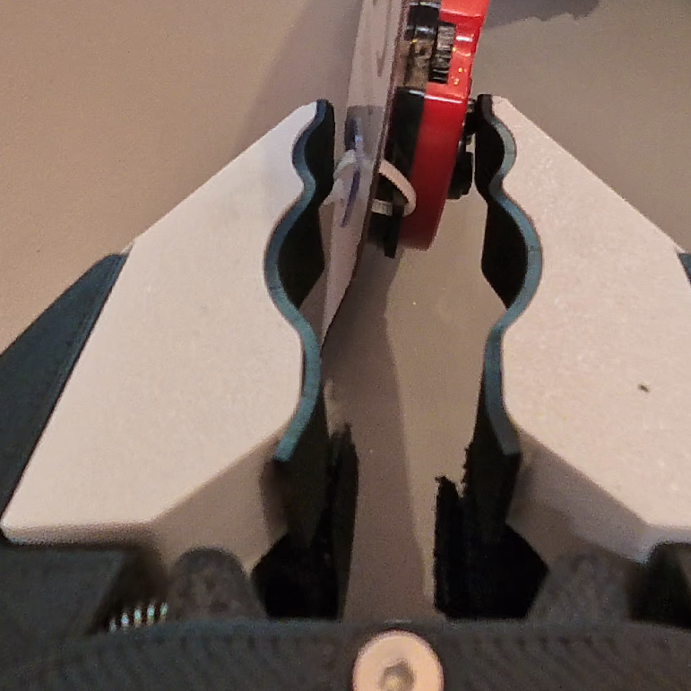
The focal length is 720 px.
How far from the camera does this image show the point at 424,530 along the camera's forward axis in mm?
184

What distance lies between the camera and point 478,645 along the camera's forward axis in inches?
2.24

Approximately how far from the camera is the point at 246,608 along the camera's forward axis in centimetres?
6.4

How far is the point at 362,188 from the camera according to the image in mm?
124

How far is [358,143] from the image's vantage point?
13.3 centimetres
